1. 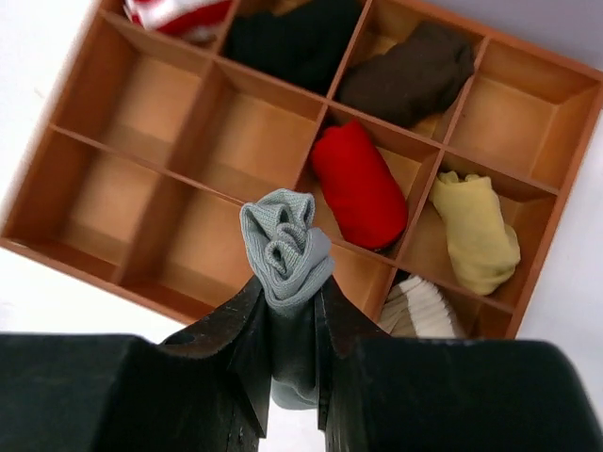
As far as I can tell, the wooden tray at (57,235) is 28 cm from the camera.
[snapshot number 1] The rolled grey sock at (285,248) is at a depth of 12 cm.
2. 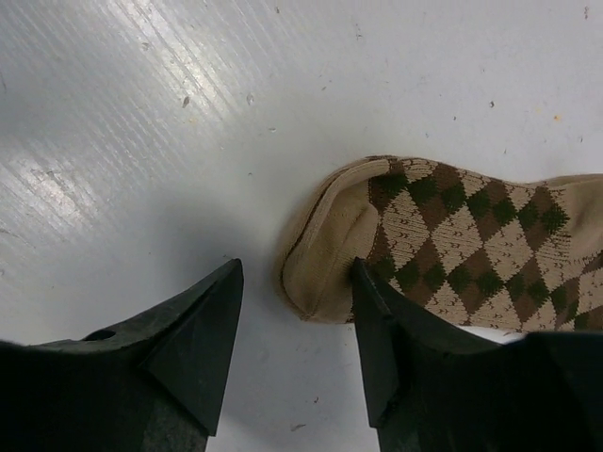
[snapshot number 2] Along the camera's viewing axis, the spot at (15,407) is 4 cm out.
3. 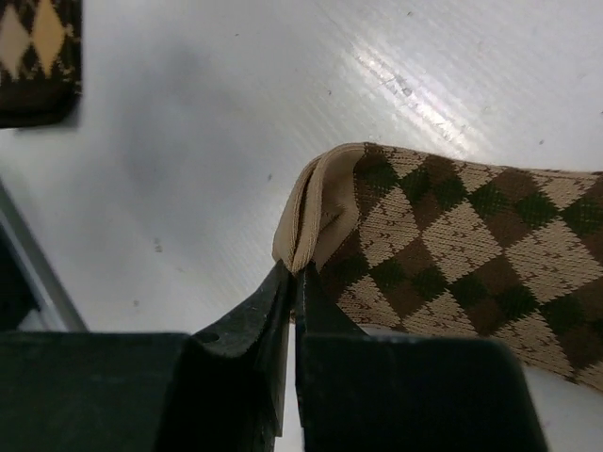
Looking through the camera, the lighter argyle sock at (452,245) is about 15 cm away.
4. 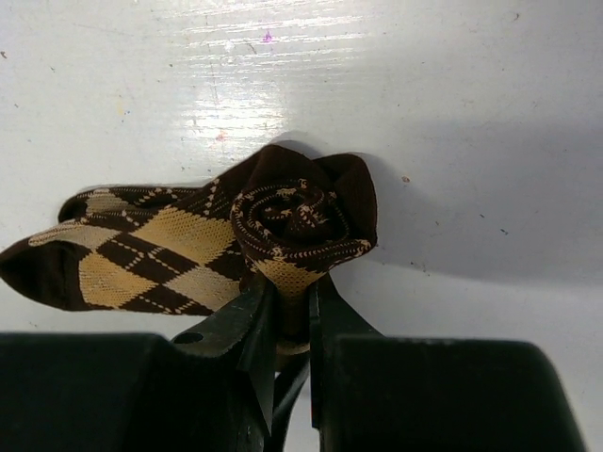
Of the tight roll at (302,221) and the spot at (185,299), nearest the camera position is the tight roll at (302,221).
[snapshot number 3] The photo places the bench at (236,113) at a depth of 20 cm.
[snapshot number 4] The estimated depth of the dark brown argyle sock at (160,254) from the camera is 18 cm.
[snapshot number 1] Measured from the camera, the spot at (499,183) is 26 cm away.
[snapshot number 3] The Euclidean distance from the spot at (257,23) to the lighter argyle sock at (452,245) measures 15 cm.
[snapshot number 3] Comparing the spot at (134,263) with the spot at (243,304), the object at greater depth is the spot at (134,263).
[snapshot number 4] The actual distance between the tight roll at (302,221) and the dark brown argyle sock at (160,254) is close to 9 cm.
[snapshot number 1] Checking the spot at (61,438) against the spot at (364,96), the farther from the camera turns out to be the spot at (364,96).
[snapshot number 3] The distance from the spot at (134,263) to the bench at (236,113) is 11 cm.
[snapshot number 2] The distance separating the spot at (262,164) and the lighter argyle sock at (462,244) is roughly 10 cm.
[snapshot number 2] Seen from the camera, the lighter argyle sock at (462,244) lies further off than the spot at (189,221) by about 3 cm.
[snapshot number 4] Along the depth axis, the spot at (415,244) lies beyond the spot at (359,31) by 3 cm.
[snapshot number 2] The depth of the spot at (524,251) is 19 cm.
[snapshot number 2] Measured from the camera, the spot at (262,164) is 15 cm away.
